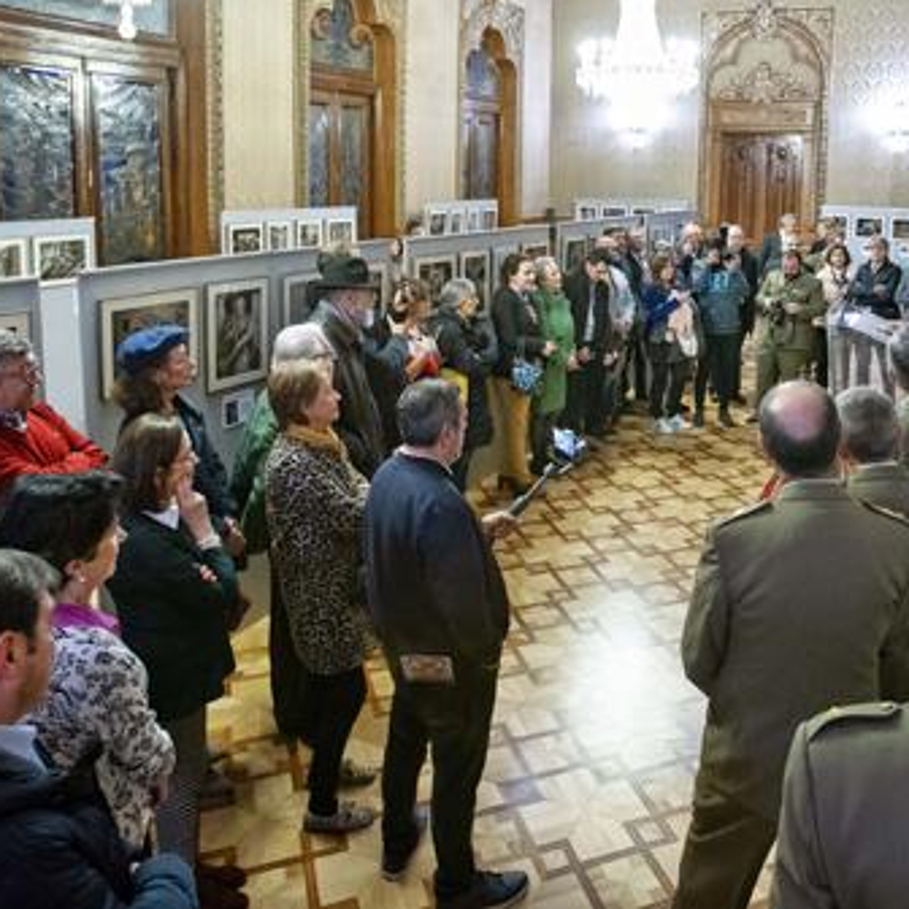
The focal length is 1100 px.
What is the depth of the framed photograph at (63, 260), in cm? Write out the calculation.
Edge pixels: (34, 259), (91, 259)
Physical size ≈ 38.6 cm
Size in pixels = 91 − 34 = 57 px
Depth = focal length × physical size ÷ size in pixels = 1100 × 38.6 ÷ 57 = 744.9 cm
